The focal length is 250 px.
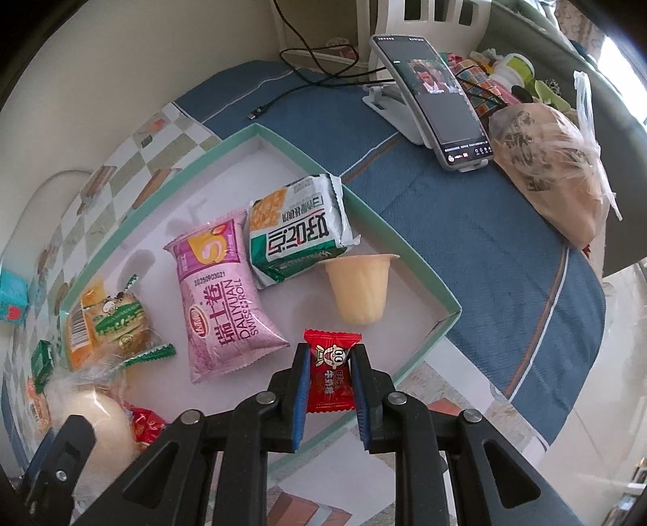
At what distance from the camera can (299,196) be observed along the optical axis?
0.473ft

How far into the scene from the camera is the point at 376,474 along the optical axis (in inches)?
4.96

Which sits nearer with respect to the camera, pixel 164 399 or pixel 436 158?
pixel 164 399

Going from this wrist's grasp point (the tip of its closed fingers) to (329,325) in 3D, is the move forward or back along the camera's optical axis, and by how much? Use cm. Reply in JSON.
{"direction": "forward", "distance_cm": 2.9}

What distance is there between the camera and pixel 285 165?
201 mm

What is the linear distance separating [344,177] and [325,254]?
0.322 feet

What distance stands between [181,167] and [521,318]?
0.360 meters

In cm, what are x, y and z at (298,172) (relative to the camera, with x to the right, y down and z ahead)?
(-2.5, -9.4, 19.2)

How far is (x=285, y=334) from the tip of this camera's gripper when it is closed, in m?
0.041

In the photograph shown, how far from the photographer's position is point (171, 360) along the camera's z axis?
156mm

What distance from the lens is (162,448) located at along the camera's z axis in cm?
4.9

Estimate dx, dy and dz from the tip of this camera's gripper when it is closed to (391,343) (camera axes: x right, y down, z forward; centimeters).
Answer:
(4.0, 0.1, 2.3)

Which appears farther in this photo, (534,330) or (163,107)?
(163,107)

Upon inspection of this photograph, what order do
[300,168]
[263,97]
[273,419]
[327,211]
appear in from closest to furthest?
1. [273,419]
2. [327,211]
3. [300,168]
4. [263,97]

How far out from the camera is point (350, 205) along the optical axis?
16.2 centimetres

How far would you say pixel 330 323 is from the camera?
0.520 ft

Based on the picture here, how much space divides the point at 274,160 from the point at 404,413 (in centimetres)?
22.0

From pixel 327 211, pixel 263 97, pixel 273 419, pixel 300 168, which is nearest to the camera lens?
pixel 273 419

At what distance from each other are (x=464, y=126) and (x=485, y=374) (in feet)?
0.720

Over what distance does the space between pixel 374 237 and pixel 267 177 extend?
0.366 feet

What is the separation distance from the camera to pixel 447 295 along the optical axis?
13.2 cm

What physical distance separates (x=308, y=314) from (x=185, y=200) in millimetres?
165

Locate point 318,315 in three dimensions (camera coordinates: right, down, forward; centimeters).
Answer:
(-0.6, 2.0, 16.1)

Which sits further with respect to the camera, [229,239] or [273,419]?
[229,239]

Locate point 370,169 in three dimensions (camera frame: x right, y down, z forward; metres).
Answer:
(0.038, -0.102, 0.200)

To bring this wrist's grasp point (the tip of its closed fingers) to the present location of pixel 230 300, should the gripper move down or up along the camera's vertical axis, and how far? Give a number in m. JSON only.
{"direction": "up", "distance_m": 0.028}

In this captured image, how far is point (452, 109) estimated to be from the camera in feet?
0.565
